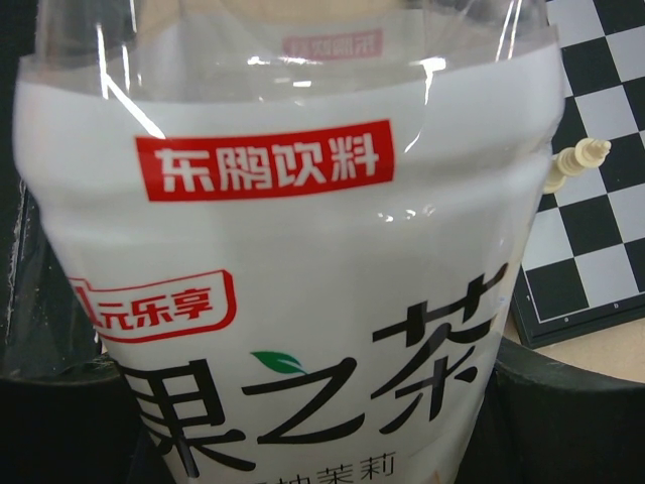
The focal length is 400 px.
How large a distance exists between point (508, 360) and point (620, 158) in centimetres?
26.6

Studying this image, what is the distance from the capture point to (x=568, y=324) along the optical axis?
0.263m

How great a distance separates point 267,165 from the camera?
4.1 cm

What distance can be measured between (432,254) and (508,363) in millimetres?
43

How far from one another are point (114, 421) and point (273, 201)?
0.155ft

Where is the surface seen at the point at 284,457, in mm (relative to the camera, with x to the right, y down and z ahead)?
(-7, 32, 61)

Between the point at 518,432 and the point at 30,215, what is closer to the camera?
the point at 518,432

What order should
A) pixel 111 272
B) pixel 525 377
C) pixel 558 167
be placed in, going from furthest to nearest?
pixel 558 167
pixel 525 377
pixel 111 272

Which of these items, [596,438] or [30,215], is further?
[30,215]

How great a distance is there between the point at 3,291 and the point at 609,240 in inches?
16.59

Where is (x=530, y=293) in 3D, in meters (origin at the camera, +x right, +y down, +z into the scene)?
(0.134, 0.031, 0.265)

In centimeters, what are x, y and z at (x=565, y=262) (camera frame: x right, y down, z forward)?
(15.9, 1.0, 26.6)

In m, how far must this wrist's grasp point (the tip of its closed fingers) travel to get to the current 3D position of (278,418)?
0.093

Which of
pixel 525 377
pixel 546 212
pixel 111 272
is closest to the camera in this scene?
pixel 111 272

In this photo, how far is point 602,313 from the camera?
0.865 feet

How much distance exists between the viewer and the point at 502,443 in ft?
0.232

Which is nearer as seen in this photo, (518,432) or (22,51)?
(518,432)

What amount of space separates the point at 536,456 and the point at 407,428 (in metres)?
0.021

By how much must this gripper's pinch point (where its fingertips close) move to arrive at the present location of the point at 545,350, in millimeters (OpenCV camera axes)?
(153, 54, 128)

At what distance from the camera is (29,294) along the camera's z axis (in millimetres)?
277

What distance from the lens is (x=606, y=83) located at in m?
0.276

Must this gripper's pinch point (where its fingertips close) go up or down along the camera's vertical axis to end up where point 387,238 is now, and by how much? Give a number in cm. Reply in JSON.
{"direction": "up", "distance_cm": 1.9}

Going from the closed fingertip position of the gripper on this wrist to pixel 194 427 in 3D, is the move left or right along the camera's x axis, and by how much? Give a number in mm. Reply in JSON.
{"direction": "left", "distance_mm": 19}

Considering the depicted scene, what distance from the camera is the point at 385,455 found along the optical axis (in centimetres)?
6.4

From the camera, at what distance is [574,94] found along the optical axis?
0.275 metres

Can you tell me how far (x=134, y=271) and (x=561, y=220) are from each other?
28.8 centimetres

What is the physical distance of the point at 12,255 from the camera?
0.277m
